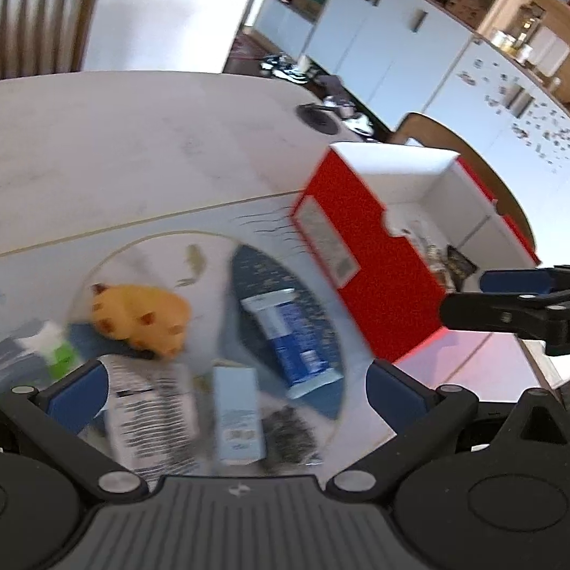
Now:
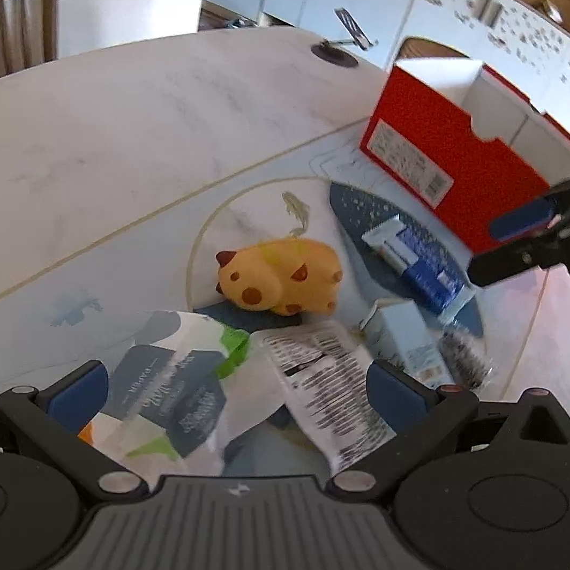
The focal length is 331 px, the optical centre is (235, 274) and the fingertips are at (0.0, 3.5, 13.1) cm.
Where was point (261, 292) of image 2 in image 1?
[115, 324]
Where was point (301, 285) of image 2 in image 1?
[144, 328]
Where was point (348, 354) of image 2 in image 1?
[175, 396]
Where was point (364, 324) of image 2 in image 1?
[205, 375]
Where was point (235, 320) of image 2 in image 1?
[88, 340]
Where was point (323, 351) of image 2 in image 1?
[154, 386]
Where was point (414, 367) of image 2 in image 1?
[226, 424]
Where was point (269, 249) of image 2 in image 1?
[133, 292]
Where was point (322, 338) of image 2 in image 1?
[163, 376]
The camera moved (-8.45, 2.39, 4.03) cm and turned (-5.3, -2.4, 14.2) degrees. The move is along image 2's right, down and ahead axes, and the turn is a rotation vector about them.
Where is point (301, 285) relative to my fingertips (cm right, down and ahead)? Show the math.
Match in image 1: (144, 328)
Lens distortion: small
Corrected for the turn = (144, 328) rotated by (5.3, 2.4, -14.2) degrees = (172, 315)
Shift in x = 172 − 301 = -129 px
Pixels from centre = 172 − 235 = -63 px
Depth = (focal length × move right − pixels from centre × move ahead) ÷ shift = (331 × (-8.45) − (-63) × 4.03) ÷ (-129) = (-2796.95 − (-253.89)) ÷ (-129) = -2543.06 ÷ (-129) = 19.7 cm
Right of the camera = (x − centre x) × depth ÷ focal length = (301 − 235) × 19.7 ÷ 331 = 3.9 cm
Down from the camera = (y − centre y) × depth ÷ focal length = (285 − 274) × 19.7 ÷ 331 = 0.7 cm
Offset = (right, down, depth) − fingertips = (3.9, 0.7, 19.7) − (0.0, 3.5, 13.1) = (3.9, -2.8, 6.6) cm
If I closed now, would that point be between the fingertips? no
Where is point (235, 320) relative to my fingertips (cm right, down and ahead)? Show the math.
Match in image 1: (88, 340)
Lens distortion: too large to triangulate
Depth ≈ 20.8 cm
Right of the camera = (x − centre x) × depth ÷ focal length = (235 − 235) × 20.8 ÷ 331 = 0.0 cm
Down from the camera = (y − centre y) × depth ÷ focal length = (320 − 274) × 20.8 ÷ 331 = 2.9 cm
Offset = (right, down, depth) − fingertips = (0.0, 2.9, 20.8) − (0.0, 3.5, 13.1) = (0.0, -0.6, 7.7) cm
If I closed now, would that point be between the fingertips? no
